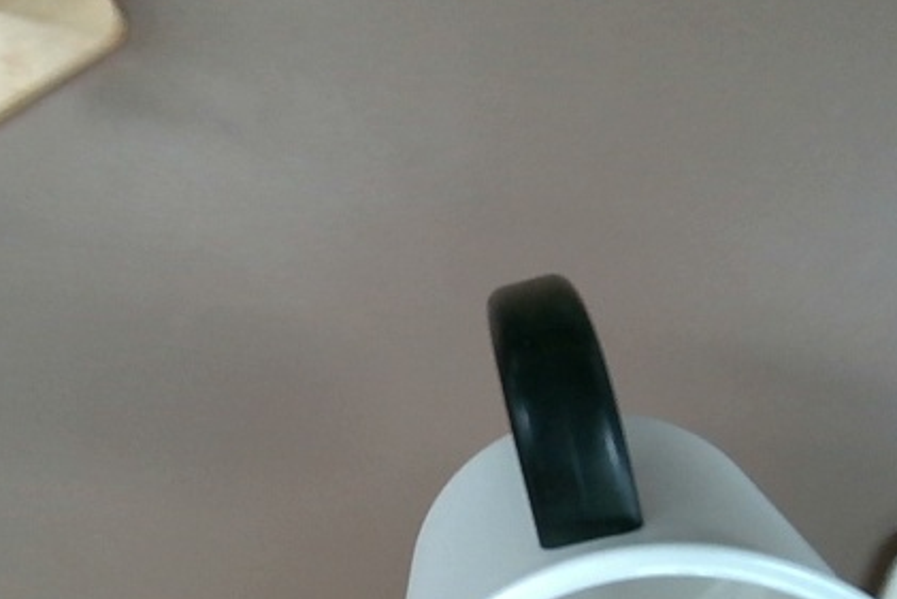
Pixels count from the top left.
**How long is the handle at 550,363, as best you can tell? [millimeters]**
42

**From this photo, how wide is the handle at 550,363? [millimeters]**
15

